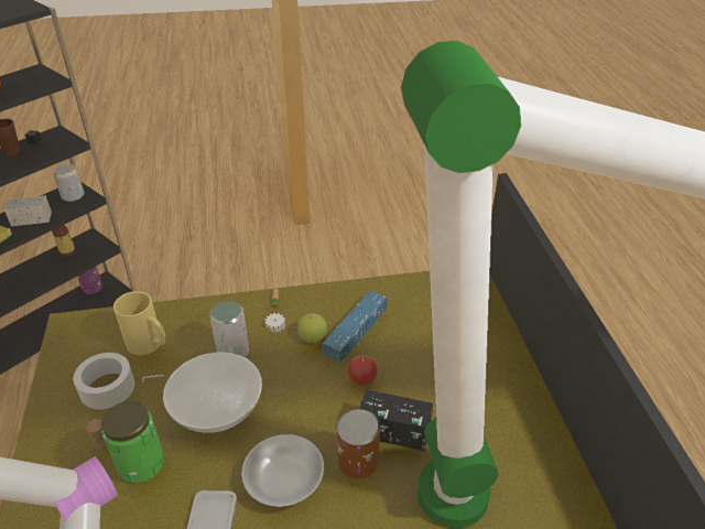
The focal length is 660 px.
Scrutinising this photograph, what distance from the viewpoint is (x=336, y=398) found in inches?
51.61

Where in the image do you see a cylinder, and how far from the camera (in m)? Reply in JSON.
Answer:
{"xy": [96, 433], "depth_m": 1.198}

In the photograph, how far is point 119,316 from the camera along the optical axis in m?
1.337

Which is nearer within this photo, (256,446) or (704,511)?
(704,511)

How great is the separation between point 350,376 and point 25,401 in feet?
4.916

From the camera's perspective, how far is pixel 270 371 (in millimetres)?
1365

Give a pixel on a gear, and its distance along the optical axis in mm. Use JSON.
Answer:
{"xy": [274, 322], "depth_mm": 1451}

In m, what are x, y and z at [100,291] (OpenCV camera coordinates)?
(-1.011, 0.109, 2.690)

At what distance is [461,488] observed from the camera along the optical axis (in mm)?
1035

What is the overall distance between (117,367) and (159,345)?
102 millimetres

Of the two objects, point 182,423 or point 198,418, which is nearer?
point 182,423

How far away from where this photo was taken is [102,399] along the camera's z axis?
4.193 feet

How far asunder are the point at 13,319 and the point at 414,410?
199.5cm

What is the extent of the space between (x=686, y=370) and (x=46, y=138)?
7.906ft

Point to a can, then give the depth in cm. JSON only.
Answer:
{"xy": [229, 328], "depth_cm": 131.5}

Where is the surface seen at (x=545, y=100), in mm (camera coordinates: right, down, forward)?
(193, -163, 650)

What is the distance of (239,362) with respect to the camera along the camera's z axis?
1319 mm

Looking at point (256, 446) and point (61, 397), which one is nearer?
point (256, 446)

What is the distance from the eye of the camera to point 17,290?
7.751 feet

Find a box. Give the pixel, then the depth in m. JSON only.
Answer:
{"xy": [399, 418], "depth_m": 1.186}

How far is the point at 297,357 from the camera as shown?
4.574ft
